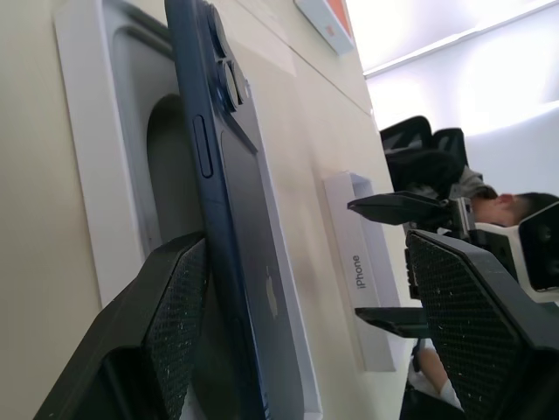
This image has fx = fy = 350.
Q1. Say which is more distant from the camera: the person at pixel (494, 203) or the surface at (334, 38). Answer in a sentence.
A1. The person at pixel (494, 203) lies farther out.

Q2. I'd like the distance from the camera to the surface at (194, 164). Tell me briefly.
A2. About 3.8 inches from the camera.

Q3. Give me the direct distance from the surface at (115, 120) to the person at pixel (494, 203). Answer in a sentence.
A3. That's roughly 45.9 inches.

